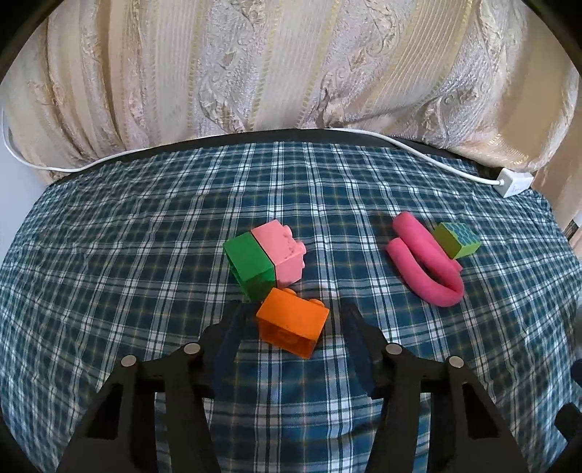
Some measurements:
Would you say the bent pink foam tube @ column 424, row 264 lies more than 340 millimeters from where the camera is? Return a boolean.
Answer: false
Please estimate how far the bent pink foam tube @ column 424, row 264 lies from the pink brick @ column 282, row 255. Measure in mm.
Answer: about 105 millimeters
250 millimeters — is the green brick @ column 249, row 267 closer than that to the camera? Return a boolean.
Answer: true
